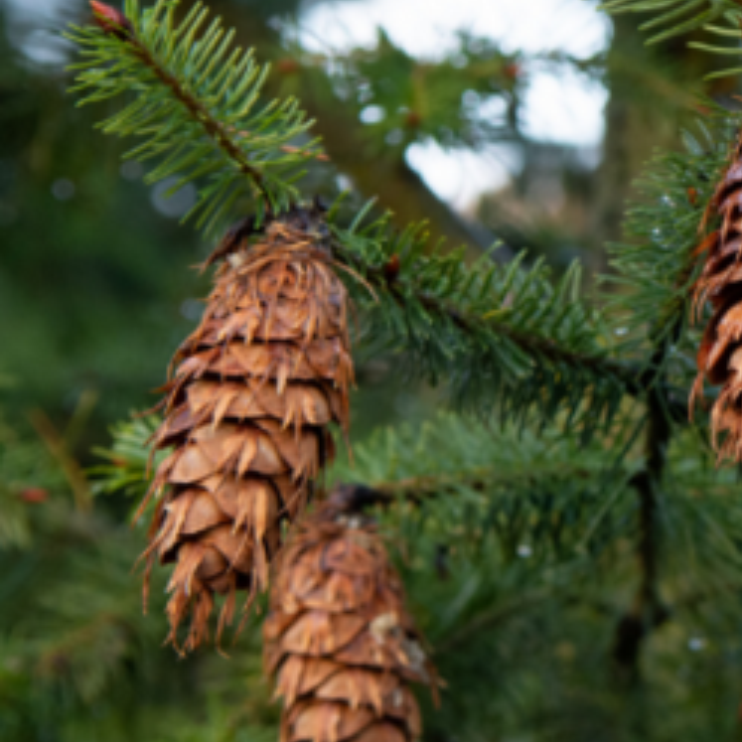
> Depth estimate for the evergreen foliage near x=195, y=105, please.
Approximately 32.0 centimetres
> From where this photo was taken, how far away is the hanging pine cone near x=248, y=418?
Approximately 31.4 centimetres
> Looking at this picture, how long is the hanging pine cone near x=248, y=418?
Approximately 7.7 centimetres
